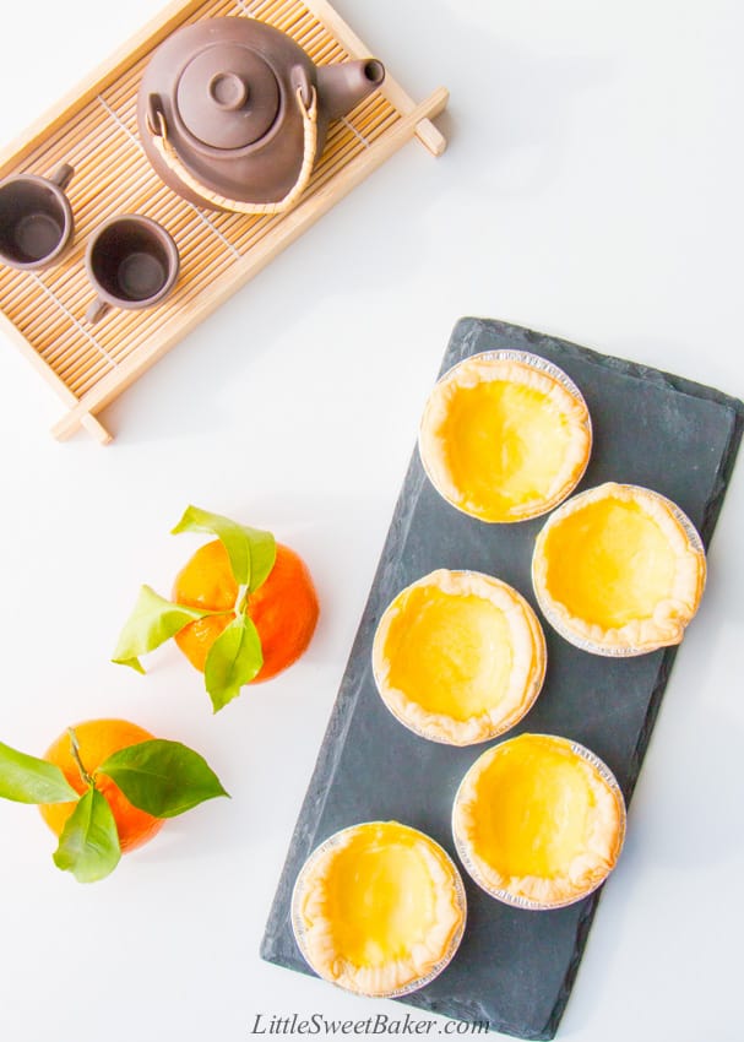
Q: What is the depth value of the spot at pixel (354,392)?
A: Roughly 74 centimeters
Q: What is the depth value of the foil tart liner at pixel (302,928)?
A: Roughly 68 centimeters
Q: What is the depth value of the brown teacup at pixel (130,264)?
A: Roughly 72 centimeters
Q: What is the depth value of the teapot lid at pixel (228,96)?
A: Roughly 65 centimeters
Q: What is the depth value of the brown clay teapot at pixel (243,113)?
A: Roughly 65 centimeters
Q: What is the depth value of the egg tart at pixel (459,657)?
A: Roughly 69 centimeters
